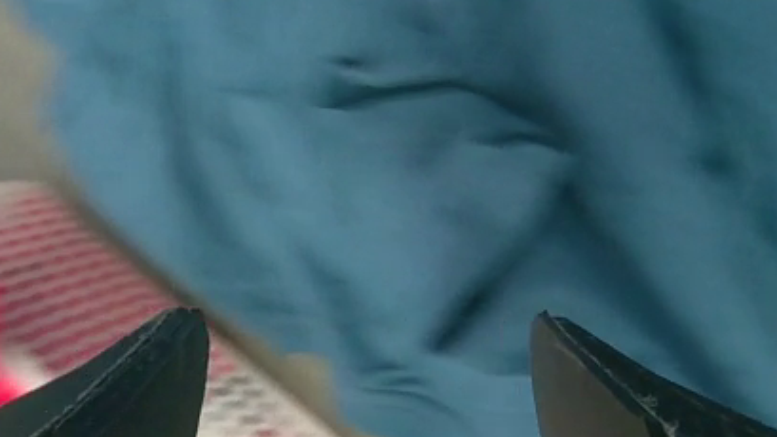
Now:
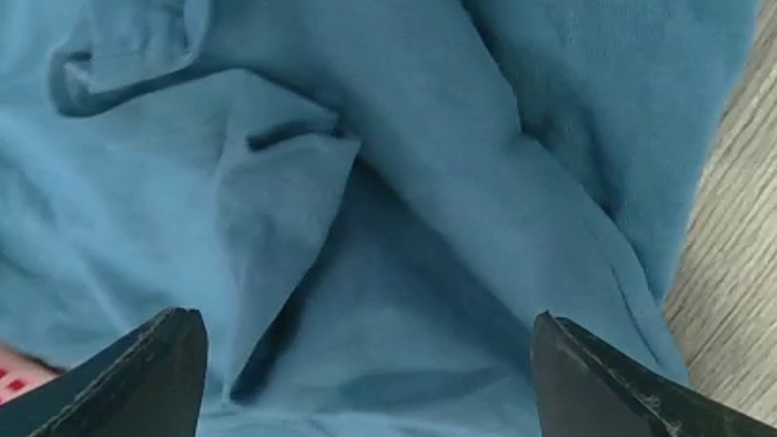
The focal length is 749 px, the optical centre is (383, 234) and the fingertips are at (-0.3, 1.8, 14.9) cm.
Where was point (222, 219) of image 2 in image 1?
[428, 213]
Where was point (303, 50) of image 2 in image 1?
[536, 73]
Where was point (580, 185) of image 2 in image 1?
[748, 211]
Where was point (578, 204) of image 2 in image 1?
[743, 227]
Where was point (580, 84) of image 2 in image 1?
[764, 126]
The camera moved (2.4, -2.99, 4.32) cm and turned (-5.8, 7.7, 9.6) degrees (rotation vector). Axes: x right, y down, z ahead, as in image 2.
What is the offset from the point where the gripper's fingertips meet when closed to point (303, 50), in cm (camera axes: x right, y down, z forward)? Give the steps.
In image 1: (536, 73)
Lens distortion: small
With the camera's turn undone = (536, 73) rotated by (5.8, -7.7, -9.6) degrees = (401, -20)
Disparity in x = 401 − 303 = 98 px
Pixels from centre = 401 − 383 = 18 px
Depth = (focal length × move right − pixels from centre × move ahead) ÷ disparity = (749 × 2.4 − 18 × 4.32) ÷ 98 = (1797.6 − 77.76) ÷ 98 = 1719.84 ÷ 98 = 17.5 cm
Right of the camera = (x − centre x) × depth ÷ focal length = (303 − 383) × 17.5 ÷ 749 = -1.9 cm
Down from the camera = (y − centre y) × depth ÷ focal length = (50 − 234) × 17.5 ÷ 749 = -4.3 cm
Offset = (right, down, depth) − fingertips = (-1.9, -4.3, 17.5) − (-0.3, 1.8, 14.9) = (-1.6, -6.1, 2.6) cm
Between the fingers? no
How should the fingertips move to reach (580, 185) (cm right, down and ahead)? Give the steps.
In image 1: (748, 211)
Lens distortion: small
With the camera's turn undone = (748, 211) rotated by (5.8, -7.7, -9.6) degrees = (620, 88)
Disparity in y = 88 − 185 = -97 px
Pixels from centre = 88 − 234 = -146 px
Depth = (focal length × move down − pixels from centre × move ahead) ÷ disparity = (749 × (-2.99) − (-146) × 4.32) ÷ (-97) = (-2239.51 − (-630.72)) ÷ (-97) = -1608.79 ÷ (-97) = 16.6 cm
Right of the camera = (x − centre x) × depth ÷ focal length = (580 − 383) × 16.6 ÷ 749 = 4.4 cm
Down from the camera = (y − centre y) × depth ÷ focal length = (185 − 234) × 16.6 ÷ 749 = -1.1 cm
Offset = (right, down, depth) − fingertips = (4.4, -1.1, 16.6) − (-0.3, 1.8, 14.9) = (4.7, -2.9, 1.7) cm
Between the fingers? no
